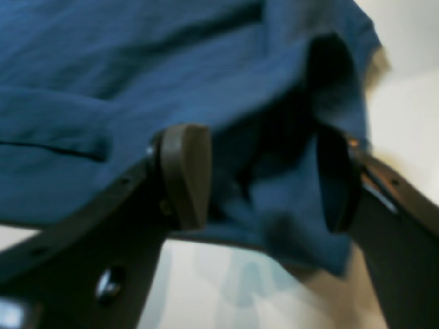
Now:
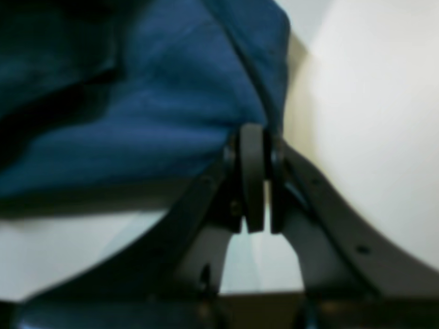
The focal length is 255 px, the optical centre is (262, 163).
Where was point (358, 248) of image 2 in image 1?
on the gripper
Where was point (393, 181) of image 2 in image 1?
out of view
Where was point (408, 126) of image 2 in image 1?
out of view
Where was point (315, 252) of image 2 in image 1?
on the gripper
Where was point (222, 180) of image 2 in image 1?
on the gripper
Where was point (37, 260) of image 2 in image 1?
out of view
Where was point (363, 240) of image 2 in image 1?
on the gripper
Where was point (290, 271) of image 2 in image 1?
out of view
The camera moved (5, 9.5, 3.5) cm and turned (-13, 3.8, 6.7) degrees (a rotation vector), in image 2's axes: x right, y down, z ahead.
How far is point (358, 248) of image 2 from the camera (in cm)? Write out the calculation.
In image 1: it moves with the camera, so can't triangulate
Depth ~ 5.8 cm
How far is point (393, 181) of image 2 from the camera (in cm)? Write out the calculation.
In image 1: out of view, so can't triangulate
Depth ~ 15.4 cm
